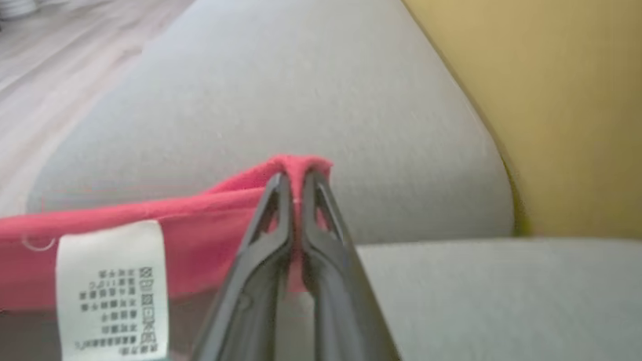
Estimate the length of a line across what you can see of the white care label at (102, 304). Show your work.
Actual size ≈ 2.6 cm
Endpoints: (56, 310), (168, 297)
Size in pixels = √((168 − 56)² + (310 − 297)²) = 113 px
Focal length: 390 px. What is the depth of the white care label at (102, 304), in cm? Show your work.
Distance from the camera = focal length × actual size ÷ size in pixels = 390 × 2.6 ÷ 113 = 9.0 cm
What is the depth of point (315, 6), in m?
0.776
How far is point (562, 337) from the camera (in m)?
0.205
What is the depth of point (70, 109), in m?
1.367
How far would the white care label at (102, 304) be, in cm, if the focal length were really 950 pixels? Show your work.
Distance from the camera = focal length × actual size ÷ size in pixels = 950 × 2.6 ÷ 113 = 21.9 cm
